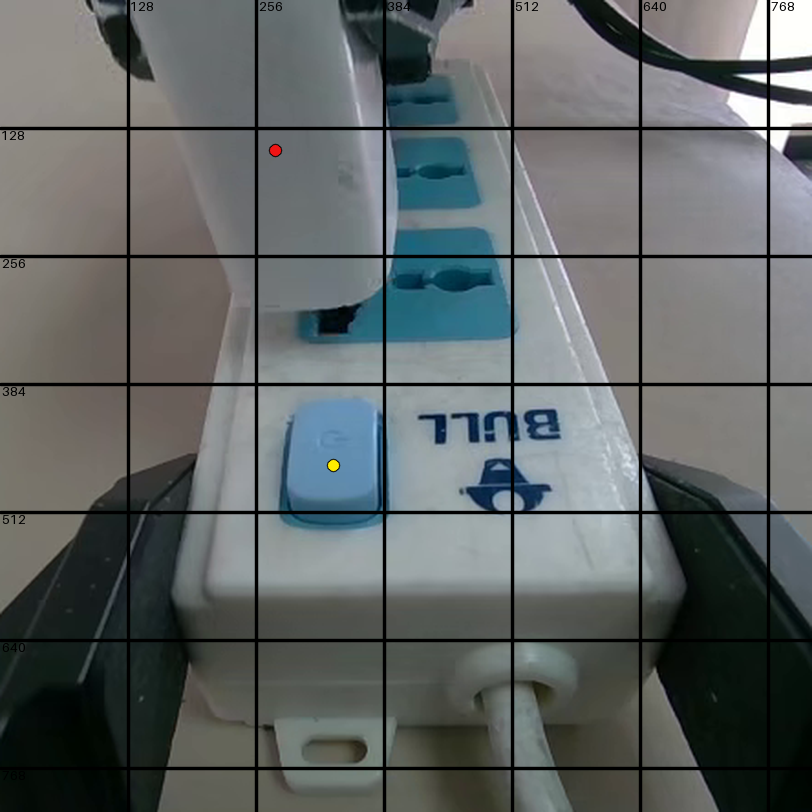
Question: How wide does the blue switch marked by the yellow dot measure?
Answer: 12 millimeters

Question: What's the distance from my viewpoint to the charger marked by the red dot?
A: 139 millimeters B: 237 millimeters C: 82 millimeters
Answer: C

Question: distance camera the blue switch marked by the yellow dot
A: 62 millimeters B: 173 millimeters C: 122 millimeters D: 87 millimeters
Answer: D

